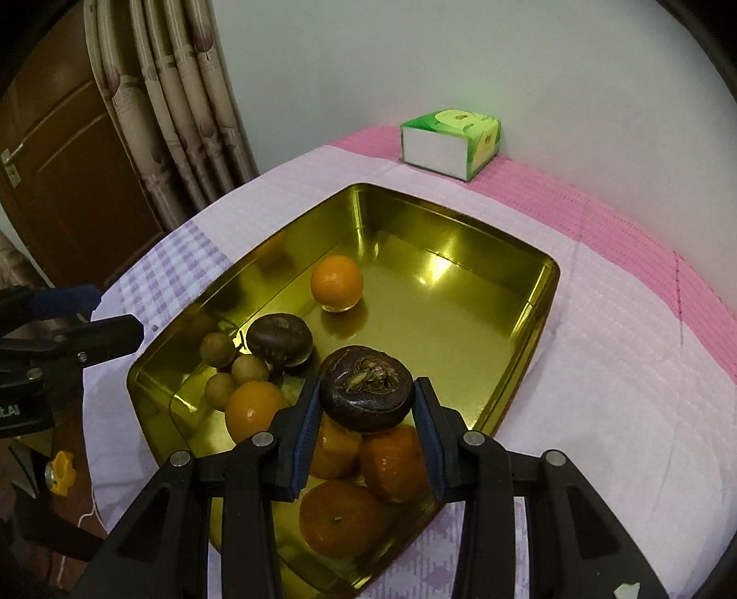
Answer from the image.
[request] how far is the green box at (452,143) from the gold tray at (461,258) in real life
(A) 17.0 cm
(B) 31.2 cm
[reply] A
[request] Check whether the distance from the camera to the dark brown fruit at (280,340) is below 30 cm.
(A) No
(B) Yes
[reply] B
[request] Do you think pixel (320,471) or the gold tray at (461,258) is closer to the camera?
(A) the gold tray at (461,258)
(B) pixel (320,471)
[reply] B
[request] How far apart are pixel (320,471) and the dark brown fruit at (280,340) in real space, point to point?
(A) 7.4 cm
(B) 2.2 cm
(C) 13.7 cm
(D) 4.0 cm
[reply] A
